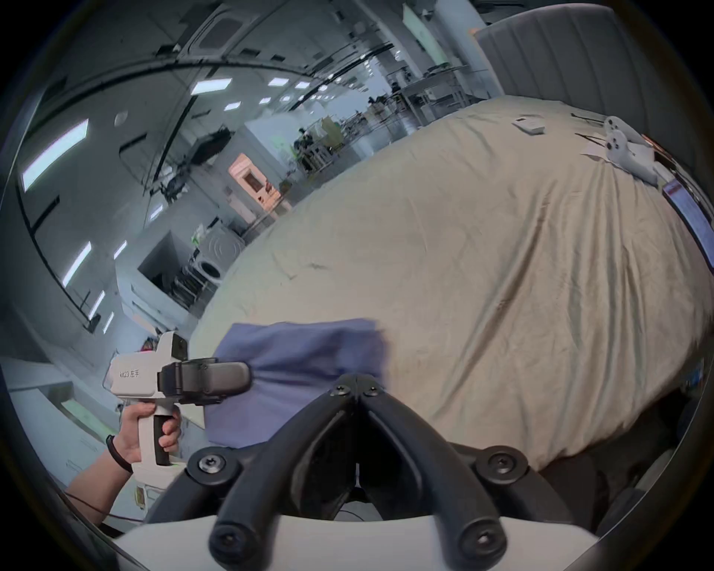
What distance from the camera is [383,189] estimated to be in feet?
1.695

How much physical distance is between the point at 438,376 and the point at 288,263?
501 mm

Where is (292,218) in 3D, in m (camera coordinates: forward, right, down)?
(0.944, -0.310, -0.320)

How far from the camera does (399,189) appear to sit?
0.459m

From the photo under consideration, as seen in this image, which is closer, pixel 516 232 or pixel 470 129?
pixel 516 232

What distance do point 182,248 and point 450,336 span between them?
802.8 centimetres

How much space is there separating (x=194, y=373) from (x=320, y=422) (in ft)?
0.669

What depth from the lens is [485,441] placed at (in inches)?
4.51

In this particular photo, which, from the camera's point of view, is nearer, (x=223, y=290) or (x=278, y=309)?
(x=278, y=309)

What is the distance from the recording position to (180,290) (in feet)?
17.242

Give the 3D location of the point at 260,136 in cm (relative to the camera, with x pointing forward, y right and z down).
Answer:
(523.9, -313.6, -481.4)

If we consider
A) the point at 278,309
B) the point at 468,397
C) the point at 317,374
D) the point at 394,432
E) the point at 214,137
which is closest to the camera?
the point at 394,432

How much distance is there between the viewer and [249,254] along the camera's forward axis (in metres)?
1.080

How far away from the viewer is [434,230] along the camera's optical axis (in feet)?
0.997

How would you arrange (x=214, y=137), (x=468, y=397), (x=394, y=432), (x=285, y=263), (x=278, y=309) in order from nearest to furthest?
(x=394, y=432) → (x=468, y=397) → (x=278, y=309) → (x=285, y=263) → (x=214, y=137)

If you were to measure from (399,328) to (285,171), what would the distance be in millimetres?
7317

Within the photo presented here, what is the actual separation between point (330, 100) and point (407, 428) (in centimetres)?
757.8

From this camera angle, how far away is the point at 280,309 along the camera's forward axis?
16.95 inches

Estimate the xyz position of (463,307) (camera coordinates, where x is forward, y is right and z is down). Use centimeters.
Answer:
(20.4, 11.2, 2.3)

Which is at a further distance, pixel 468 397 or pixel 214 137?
pixel 214 137

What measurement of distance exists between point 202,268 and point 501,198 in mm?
3340

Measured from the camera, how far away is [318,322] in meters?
0.331

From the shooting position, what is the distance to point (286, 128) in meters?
5.458
